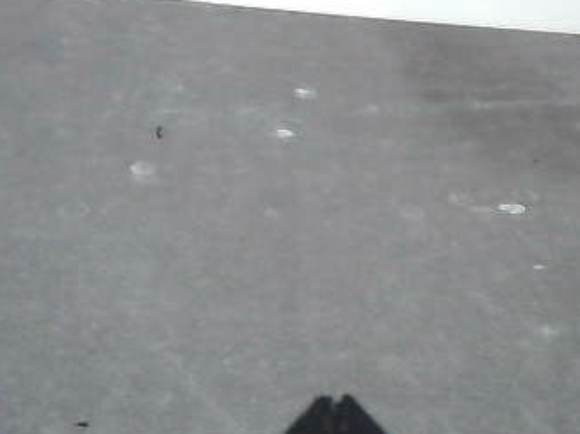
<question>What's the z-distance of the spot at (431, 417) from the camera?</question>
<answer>30.0 cm</answer>
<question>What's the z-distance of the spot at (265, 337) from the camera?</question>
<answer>33.4 cm</answer>
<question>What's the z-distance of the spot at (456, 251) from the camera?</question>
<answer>40.5 cm</answer>
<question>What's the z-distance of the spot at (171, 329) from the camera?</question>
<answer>33.4 cm</answer>
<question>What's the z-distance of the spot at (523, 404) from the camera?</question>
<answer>30.9 cm</answer>
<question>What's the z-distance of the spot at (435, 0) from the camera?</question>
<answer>75.0 cm</answer>
